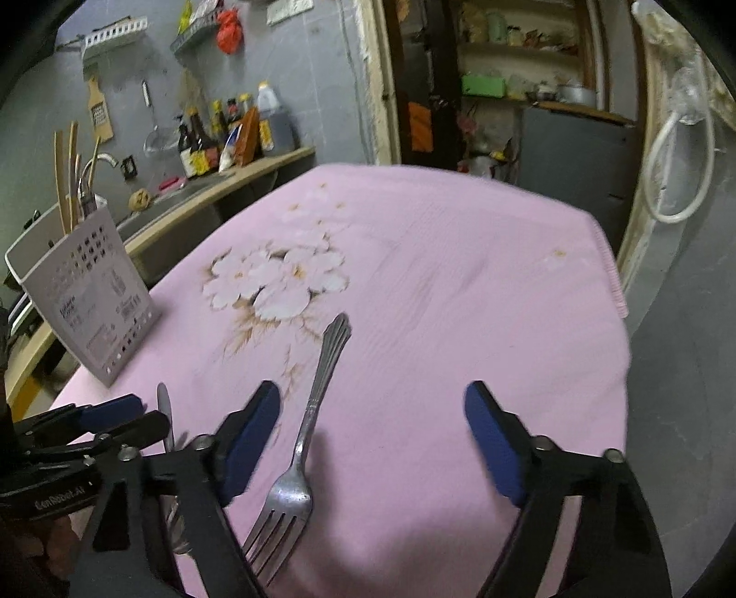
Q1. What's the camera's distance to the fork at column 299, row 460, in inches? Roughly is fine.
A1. Close to 5 inches.

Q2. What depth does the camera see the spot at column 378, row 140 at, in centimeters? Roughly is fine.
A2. 66 centimeters.

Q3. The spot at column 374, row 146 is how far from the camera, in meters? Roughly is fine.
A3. Roughly 0.67 meters from the viewpoint.

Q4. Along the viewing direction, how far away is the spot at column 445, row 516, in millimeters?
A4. 101 millimeters or so.

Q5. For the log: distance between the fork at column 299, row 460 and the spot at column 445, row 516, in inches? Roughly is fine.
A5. Roughly 3 inches.

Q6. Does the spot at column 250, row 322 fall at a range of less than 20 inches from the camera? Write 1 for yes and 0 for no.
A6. 1

